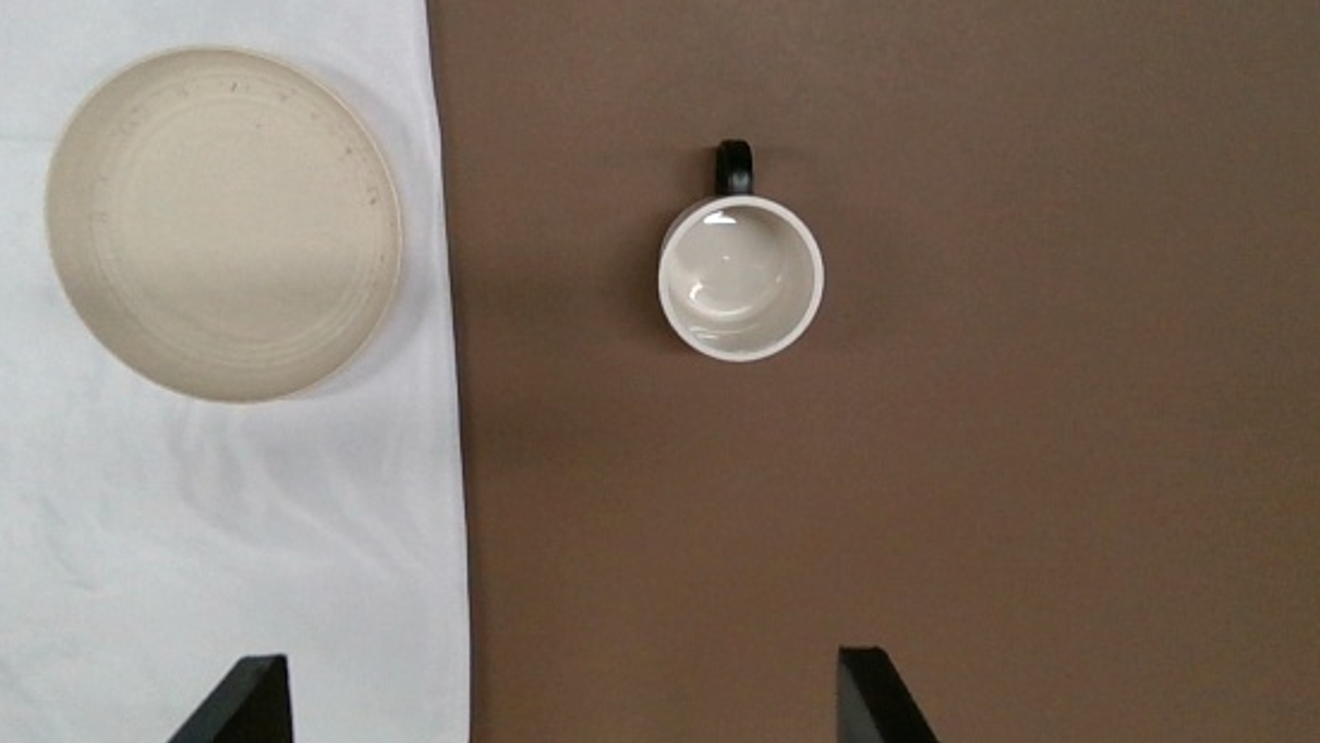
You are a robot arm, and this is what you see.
Q1. Find the cup in the image. Is the plate located at column 223, row 219 to the right or left of it?
A1. left

Q2. Hey, can you tell me if the plate located at column 223, row 219 is narrower than 500 millimeters? Write 1 for yes and 0 for no.
A2. 1

